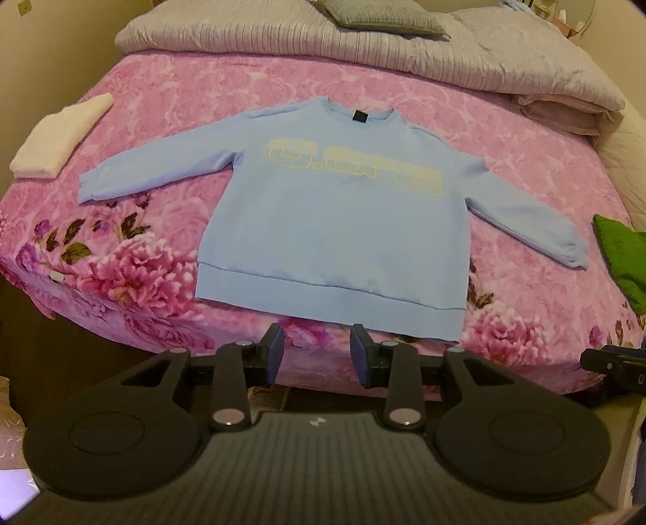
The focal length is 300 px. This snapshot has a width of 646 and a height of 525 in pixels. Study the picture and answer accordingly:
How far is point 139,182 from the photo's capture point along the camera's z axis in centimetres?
51.7

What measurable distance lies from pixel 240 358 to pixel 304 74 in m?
0.873

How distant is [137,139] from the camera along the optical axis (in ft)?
1.990

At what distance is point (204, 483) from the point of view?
0.040 metres

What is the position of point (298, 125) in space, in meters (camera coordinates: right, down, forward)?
(-0.039, -0.304, 0.632)

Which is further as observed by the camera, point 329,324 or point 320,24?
point 320,24

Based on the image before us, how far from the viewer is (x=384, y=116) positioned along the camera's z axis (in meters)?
0.667

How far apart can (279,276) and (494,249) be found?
1.329 ft

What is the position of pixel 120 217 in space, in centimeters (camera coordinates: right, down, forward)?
(-37.8, -8.2, 49.1)

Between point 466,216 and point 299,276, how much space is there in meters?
0.340

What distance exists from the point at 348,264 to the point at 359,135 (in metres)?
0.333

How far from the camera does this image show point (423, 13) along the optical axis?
29.19 inches

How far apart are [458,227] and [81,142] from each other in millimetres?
951

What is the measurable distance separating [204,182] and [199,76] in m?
0.476

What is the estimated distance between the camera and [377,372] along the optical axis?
0.320 ft

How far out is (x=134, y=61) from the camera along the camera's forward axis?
79.5cm

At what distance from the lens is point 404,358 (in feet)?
0.300

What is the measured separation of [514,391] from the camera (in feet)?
0.199

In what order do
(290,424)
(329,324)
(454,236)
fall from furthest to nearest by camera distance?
(454,236)
(329,324)
(290,424)

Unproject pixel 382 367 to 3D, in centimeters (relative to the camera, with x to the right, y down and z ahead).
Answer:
(2.3, 3.7, 9.7)

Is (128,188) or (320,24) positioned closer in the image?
(128,188)

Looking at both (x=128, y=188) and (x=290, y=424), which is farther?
(x=128, y=188)

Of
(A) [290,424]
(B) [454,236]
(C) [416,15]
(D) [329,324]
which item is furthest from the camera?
(C) [416,15]
